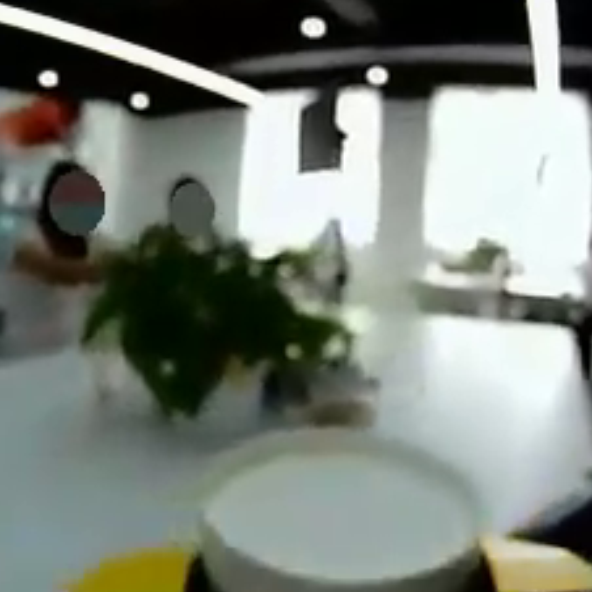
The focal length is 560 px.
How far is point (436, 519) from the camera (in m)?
0.096
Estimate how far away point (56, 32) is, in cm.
338.5
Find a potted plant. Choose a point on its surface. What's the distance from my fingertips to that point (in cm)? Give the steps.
Where the fingertips would meet: pixel (314, 528), depth ~ 12.4 cm
Potted plant: pixel (200, 315), depth ~ 70.7 cm
Ahead = object depth - fingertip depth = 70.7 - 12.4 = 58.3 cm
Right of the fingertips ~ -15.9 cm
Down from the fingertips ~ -4.7 cm
Total distance = sqrt(ahead**2 + right**2 + down**2) = sqrt(58.3**2 + (-15.9)**2 + (-4.7)**2) = 60.6 cm
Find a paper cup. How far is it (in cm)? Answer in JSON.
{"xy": [339, 533], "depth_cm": 9.2}
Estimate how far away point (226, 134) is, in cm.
571.2
